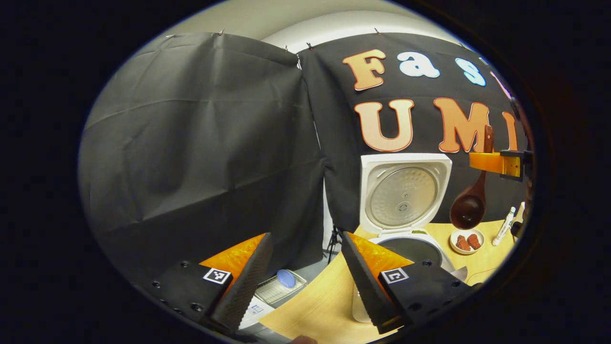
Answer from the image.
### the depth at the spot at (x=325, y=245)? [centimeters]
Roughly 141.7 centimeters from the viewpoint.

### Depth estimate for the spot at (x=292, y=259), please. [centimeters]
Estimated at 107.0 centimeters.

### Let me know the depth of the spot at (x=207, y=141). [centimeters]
The camera is 43.6 centimeters from the spot at (x=207, y=141).

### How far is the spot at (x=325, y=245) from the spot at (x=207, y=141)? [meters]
Around 1.480 meters, point to point.

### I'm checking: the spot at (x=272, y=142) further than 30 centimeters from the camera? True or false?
true

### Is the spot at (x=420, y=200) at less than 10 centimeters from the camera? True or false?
false

